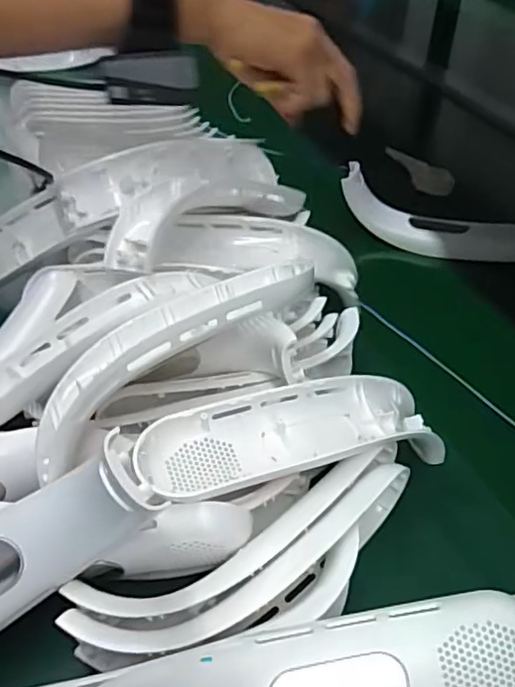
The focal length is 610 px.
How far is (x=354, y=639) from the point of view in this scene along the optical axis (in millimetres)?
245

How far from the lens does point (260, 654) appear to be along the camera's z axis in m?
0.243

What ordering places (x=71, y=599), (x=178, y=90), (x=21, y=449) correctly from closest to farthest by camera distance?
(x=71, y=599)
(x=21, y=449)
(x=178, y=90)

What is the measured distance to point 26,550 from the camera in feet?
0.940

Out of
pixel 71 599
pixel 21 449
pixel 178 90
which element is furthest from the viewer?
pixel 178 90

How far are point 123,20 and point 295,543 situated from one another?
0.373m

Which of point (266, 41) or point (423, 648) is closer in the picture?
point (423, 648)

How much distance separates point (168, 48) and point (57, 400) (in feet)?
0.931

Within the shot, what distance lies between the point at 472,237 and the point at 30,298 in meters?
0.410

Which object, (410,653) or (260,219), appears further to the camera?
(260,219)

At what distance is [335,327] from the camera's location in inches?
17.46

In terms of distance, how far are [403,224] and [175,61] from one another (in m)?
0.269

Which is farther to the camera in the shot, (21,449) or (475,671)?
(21,449)

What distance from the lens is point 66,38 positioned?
0.454m

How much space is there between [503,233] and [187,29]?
1.104 ft

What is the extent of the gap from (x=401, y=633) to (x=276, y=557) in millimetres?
72

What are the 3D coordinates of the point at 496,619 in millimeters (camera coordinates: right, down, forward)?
(104, 120, 248)

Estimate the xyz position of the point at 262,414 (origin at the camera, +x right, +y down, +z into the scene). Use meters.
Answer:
(0.004, 0.042, 0.342)

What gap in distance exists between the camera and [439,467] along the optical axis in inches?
15.42

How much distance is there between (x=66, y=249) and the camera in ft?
1.649

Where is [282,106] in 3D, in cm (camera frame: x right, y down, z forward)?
(2.2, -18.8, 50.8)

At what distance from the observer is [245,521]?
1.003ft

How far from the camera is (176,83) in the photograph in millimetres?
464
